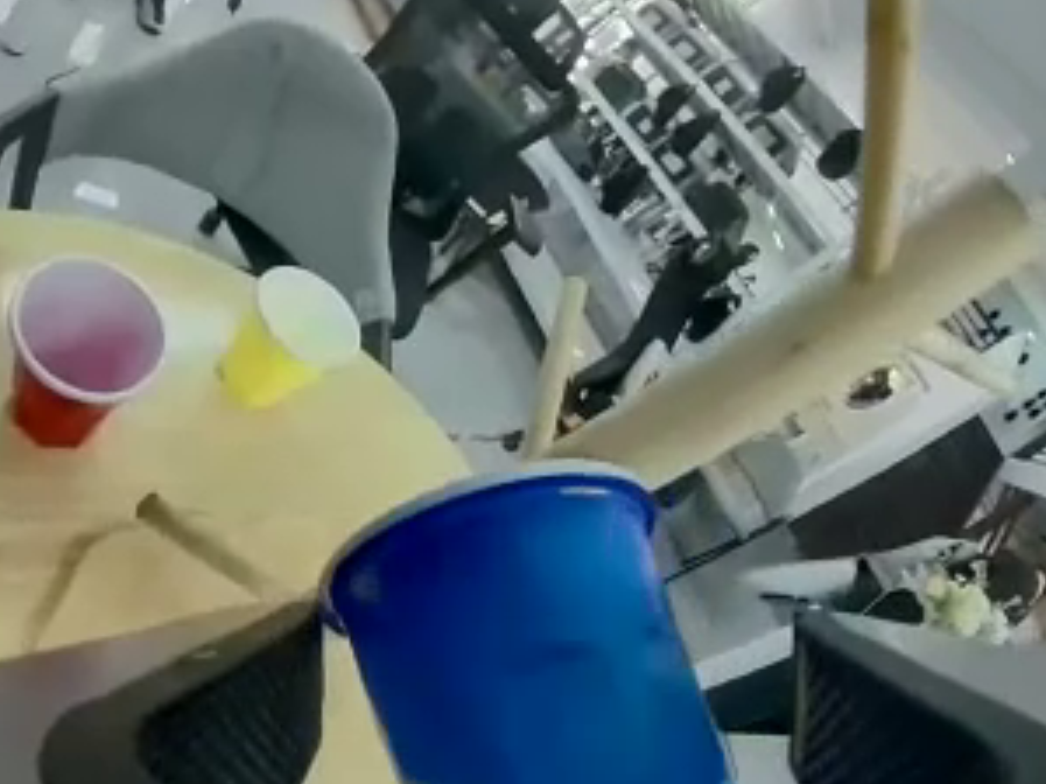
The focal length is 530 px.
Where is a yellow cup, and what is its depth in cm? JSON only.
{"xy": [295, 334], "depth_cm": 29.9}
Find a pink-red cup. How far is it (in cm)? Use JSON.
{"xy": [85, 327], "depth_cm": 22.4}
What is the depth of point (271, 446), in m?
0.328
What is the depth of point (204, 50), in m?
0.549
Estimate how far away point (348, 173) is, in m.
0.704
